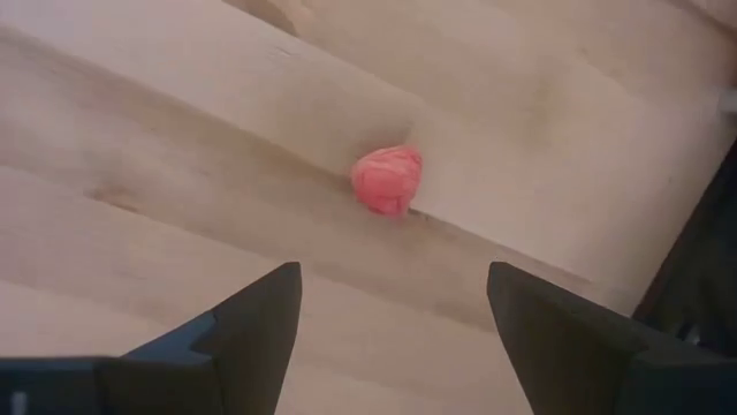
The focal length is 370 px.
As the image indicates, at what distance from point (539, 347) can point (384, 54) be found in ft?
0.421

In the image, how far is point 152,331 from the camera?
17.1 cm

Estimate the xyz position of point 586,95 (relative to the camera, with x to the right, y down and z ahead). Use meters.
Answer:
(0.108, -0.056, 0.181)

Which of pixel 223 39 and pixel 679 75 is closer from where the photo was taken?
pixel 223 39

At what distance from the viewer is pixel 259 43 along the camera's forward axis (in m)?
0.150

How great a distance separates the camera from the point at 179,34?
5.69 inches

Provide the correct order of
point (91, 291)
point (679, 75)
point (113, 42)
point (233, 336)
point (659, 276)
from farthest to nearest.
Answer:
point (659, 276), point (679, 75), point (91, 291), point (113, 42), point (233, 336)

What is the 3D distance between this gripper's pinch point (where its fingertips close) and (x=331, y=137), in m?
0.079

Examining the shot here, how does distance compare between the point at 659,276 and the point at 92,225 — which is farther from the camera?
the point at 659,276

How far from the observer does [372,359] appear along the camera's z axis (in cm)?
19.5

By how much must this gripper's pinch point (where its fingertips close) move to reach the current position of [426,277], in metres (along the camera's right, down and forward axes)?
(0.020, 0.016, 0.079)

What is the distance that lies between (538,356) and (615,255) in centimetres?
16.1

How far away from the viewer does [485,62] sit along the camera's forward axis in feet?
0.552

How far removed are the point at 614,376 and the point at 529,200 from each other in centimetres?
13.8

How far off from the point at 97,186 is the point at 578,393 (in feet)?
0.583

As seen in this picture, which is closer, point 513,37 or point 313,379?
point 513,37

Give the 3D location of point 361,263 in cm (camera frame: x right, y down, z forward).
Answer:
(-0.2, 2.6, 18.1)

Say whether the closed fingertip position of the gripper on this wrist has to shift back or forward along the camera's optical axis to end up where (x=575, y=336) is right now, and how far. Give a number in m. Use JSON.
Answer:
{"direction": "back", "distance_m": 0.039}

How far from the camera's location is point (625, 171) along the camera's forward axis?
0.195 m

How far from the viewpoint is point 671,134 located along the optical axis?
195 mm

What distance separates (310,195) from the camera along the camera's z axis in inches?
6.64

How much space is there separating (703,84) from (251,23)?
0.733 ft

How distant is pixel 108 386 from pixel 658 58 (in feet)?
0.795

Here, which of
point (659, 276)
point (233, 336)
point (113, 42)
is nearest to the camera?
point (233, 336)

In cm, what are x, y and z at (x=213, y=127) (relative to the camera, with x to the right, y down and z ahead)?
(-6.3, -3.4, 15.5)

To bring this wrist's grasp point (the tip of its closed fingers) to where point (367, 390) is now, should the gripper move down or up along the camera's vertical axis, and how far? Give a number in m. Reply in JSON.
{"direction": "down", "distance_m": 0.078}

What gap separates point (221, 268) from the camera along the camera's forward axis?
0.169 m
